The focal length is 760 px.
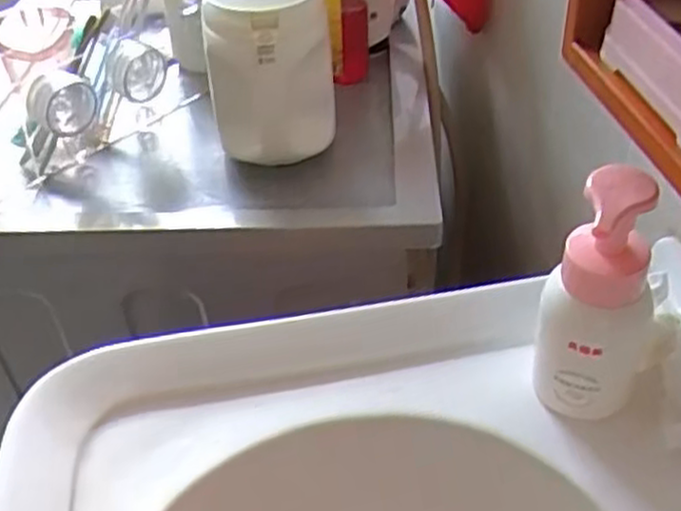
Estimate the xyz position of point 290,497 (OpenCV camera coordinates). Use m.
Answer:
(-0.030, 0.145, 0.454)

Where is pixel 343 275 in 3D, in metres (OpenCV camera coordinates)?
(0.003, 0.019, 0.732)

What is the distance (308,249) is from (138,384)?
240mm

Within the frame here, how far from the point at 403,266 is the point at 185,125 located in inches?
12.69

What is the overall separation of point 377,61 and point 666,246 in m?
0.496

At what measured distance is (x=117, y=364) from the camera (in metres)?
0.522

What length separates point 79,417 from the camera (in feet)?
1.640

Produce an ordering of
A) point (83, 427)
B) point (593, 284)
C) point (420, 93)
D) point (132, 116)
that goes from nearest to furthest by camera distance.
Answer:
point (593, 284)
point (83, 427)
point (132, 116)
point (420, 93)

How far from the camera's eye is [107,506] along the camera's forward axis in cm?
44.9

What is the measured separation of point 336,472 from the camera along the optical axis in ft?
1.508

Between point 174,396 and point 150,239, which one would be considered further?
point 150,239

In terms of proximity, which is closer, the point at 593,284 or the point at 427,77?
the point at 593,284

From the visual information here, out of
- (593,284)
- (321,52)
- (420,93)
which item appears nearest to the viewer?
(593,284)

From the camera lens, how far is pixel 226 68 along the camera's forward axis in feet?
2.320

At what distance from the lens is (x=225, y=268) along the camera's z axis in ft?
2.341

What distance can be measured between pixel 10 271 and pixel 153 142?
20.9 cm

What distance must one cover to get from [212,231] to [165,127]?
8.43 inches

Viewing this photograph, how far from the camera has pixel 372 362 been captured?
0.515m

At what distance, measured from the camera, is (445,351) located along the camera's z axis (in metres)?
0.518

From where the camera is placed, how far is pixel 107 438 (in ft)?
1.587

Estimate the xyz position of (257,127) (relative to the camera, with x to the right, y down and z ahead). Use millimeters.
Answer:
(-80, -123, 730)

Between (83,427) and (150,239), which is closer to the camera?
(83,427)

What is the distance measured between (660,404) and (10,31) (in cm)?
81.6
